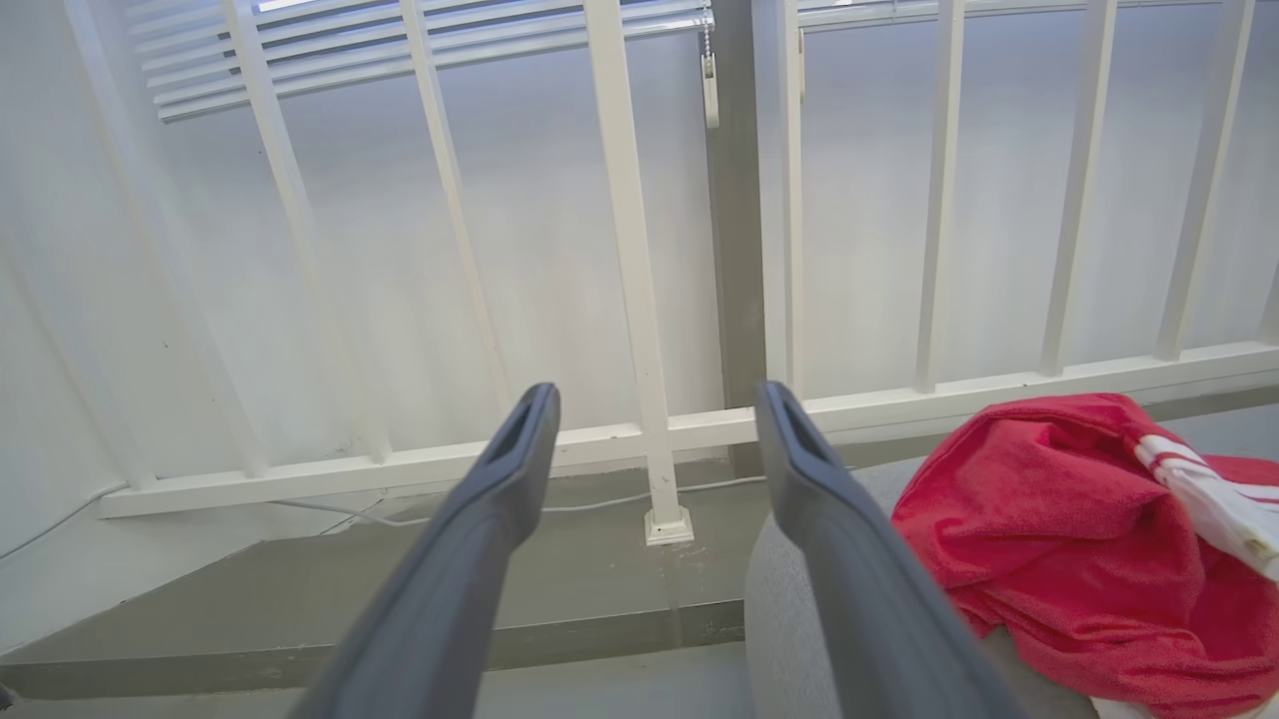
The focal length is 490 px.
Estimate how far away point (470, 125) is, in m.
0.79
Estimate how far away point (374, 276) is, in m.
0.86
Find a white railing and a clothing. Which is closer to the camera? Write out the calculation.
White railing: at (1183, 372), depth: about 65.9 cm
Clothing: at (1045, 527), depth: about 21.1 cm
Depths: 21.1 < 65.9
Answer: clothing
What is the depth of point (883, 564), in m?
0.07
